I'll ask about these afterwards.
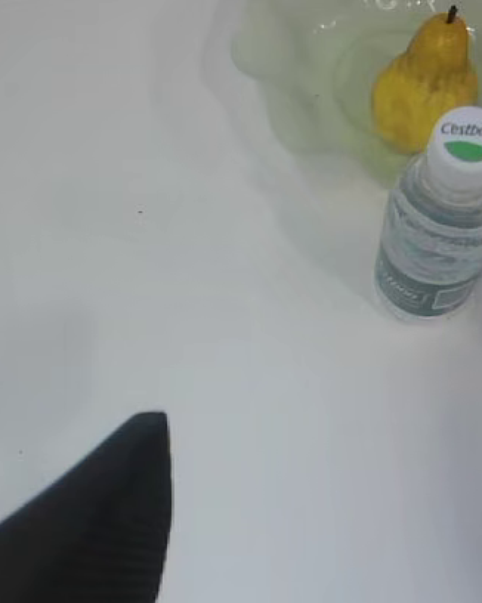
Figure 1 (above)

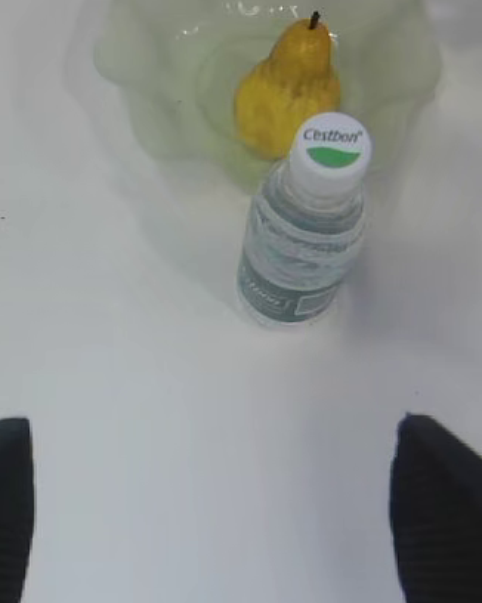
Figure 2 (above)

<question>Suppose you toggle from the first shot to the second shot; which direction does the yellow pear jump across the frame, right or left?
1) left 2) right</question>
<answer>1</answer>
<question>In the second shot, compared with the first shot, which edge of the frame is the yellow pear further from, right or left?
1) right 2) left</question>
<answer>1</answer>
